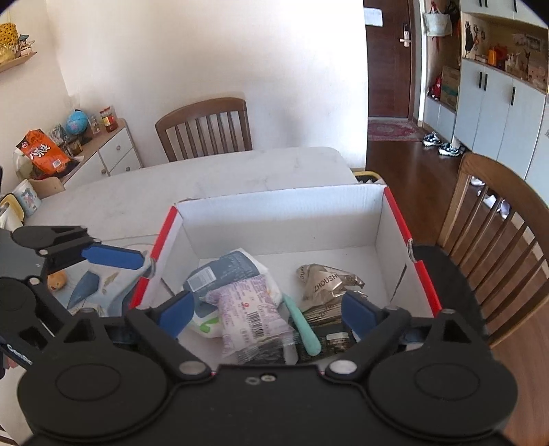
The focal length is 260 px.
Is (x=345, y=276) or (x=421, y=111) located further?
(x=421, y=111)

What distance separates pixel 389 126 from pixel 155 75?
2.348 metres

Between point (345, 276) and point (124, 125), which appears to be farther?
point (124, 125)

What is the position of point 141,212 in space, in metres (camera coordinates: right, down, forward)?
(-0.280, -0.052, 0.518)

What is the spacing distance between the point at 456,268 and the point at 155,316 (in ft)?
2.710

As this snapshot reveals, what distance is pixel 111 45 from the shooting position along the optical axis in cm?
83.0

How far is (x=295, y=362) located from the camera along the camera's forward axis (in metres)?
0.251

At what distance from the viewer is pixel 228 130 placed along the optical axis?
3.871ft

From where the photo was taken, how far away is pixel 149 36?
2.749ft

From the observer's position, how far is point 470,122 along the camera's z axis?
58.74 inches

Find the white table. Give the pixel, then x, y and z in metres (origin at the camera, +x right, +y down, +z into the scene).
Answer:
(206,182), at (-0.140, -0.120, 0.558)

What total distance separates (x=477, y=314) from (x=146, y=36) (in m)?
1.668

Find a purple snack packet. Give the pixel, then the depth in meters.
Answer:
[250,309], 0.240 meters

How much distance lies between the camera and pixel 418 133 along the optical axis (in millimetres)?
2220

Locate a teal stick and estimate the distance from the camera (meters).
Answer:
(302, 326), 0.251 meters

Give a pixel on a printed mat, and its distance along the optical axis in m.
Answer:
(86, 288), 0.378 m

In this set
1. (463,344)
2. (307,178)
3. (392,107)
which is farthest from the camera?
(392,107)

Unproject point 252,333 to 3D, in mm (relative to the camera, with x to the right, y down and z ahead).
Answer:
(-15, 93, 229)

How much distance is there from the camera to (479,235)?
545mm

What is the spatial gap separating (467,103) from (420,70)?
32.26 inches

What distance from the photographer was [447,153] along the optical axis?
184.1 centimetres

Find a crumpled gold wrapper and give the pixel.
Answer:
(326, 278)

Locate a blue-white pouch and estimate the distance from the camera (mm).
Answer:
(226,271), 299 mm
